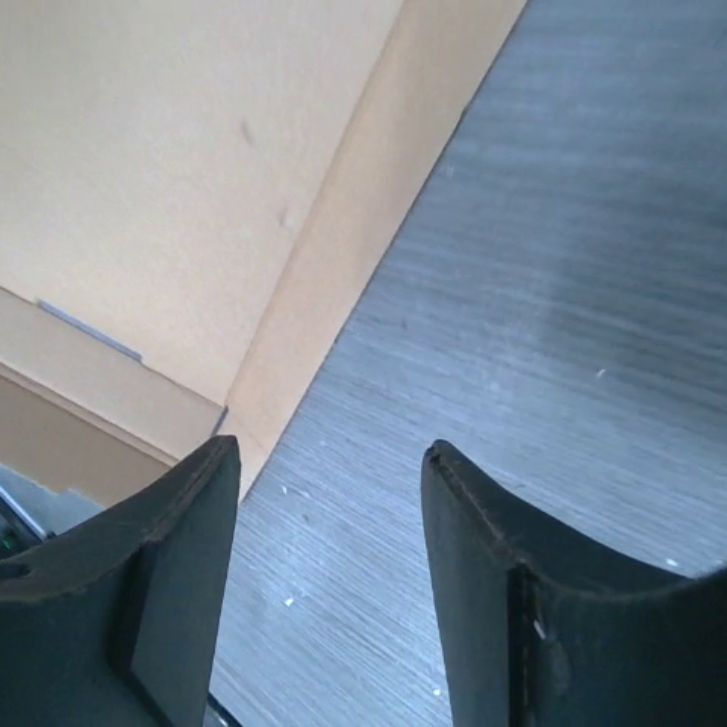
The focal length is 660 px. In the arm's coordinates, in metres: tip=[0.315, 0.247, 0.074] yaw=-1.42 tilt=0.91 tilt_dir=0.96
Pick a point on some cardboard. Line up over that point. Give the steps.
Cardboard: at (152, 162)
Where the gripper would land: (470, 388)
Gap right in the image ≈ -0.125 m
Gap up in the image ≈ 0.064 m
Image right, in the arm's axes = (cos(yaw), sin(yaw)) = (cos(-1.42), sin(-1.42)) = (0.150, -0.989)
Image up, in the arm's axes = (-sin(yaw), cos(yaw)) = (0.989, 0.150)
Move = gap right × image right + gap up × image up = -0.125 × (0.150, -0.989) + 0.064 × (0.989, 0.150) = (0.045, 0.133) m
Target = tip + move = (0.315, 0.247) + (0.045, 0.133) = (0.360, 0.380) m
Distance to move = √(0.045² + 0.133²) = 0.140 m
Lined up to begin with (within 0.02 m)? 0.140 ≥ 0.02, so no
